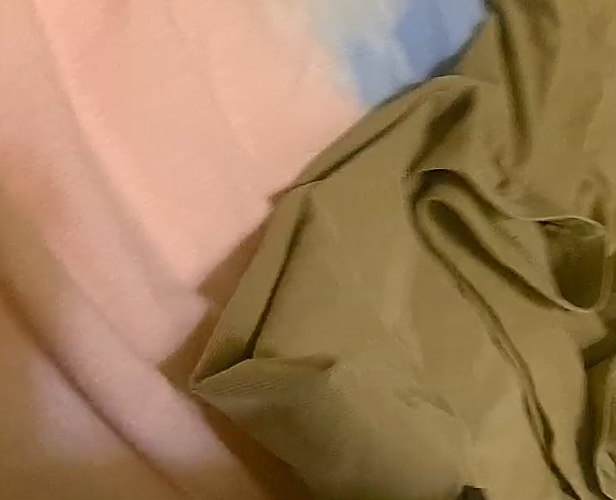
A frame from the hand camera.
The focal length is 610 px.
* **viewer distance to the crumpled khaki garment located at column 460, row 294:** 7.7in.
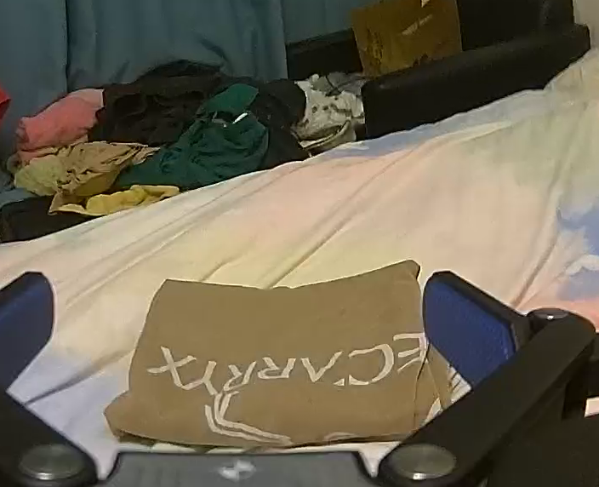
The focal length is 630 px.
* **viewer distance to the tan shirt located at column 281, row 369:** 20.1in.
